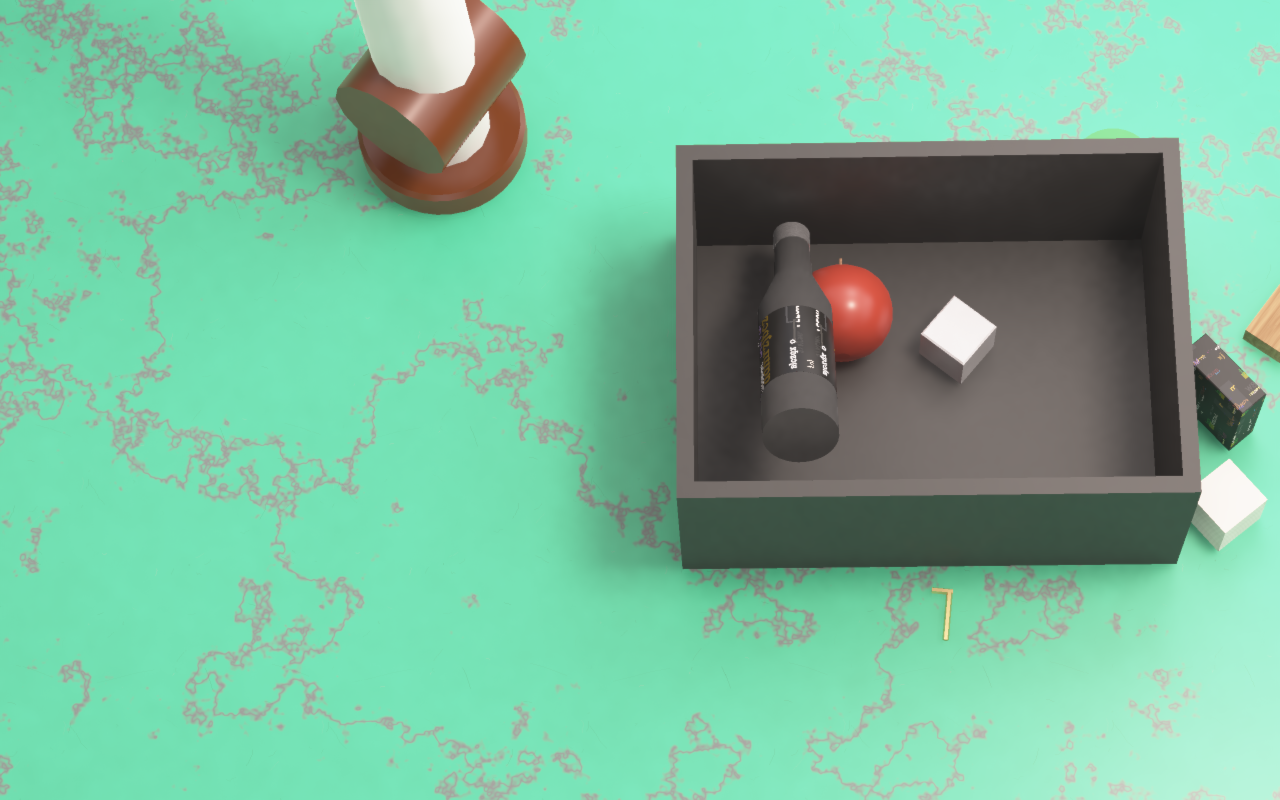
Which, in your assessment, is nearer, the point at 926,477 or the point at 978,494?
the point at 978,494

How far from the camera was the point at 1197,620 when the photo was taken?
2643 millimetres

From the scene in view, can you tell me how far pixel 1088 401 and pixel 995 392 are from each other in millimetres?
77

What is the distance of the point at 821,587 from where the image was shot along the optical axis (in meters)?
2.67

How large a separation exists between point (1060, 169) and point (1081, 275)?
0.476 ft

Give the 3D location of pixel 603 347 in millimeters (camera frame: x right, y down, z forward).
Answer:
(-31, -44, 2751)

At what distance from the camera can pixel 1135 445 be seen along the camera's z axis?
8.849ft

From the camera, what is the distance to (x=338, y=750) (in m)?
2.63

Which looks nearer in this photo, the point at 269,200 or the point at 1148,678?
the point at 1148,678

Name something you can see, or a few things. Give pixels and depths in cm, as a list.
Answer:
- hex key [947,609]: 265.0 cm
- bottle [796,355]: 256.7 cm

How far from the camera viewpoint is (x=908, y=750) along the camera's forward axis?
2.61 metres

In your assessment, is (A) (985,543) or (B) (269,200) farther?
(B) (269,200)

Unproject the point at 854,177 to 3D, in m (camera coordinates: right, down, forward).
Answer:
(0.173, -0.179, 2.653)

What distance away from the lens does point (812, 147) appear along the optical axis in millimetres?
2623

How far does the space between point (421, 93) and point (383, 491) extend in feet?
1.08

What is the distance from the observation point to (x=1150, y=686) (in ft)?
8.61

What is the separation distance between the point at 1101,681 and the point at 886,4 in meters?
0.63

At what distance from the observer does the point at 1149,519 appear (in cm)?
256.2
